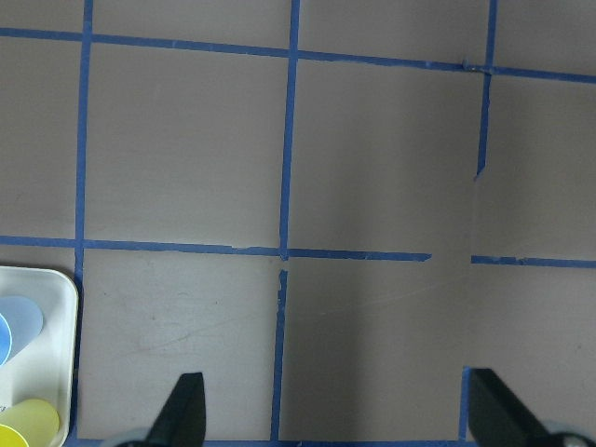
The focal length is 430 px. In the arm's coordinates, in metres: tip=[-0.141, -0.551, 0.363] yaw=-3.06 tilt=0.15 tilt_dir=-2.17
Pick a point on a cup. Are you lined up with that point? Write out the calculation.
Cup: pixel (21, 317)
Where the gripper would land: (285, 274)
Offset right in the picture: about -0.284 m
Offset up in the picture: about -0.032 m
Picture right, in the arm's axes = (cos(yaw), sin(yaw)) = (cos(-3.06), sin(-3.06)) = (-0.997, -0.082)
Picture up, in the arm's axes = (-sin(yaw), cos(yaw)) = (0.082, -0.997)
Move = offset right * picture right + offset up * picture up = -0.284 * (-0.997, -0.082) + (-0.032) * (0.082, -0.997) = (0.281, 0.055) m
New position = tip + move = (-0.141, -0.551) + (0.281, 0.055) = (0.140, -0.496) m
Length of the move = sqrt(0.281^2 + 0.055^2) = 0.286 m
Lined up (within 0.02 m)? 0.286 >= 0.02, so no
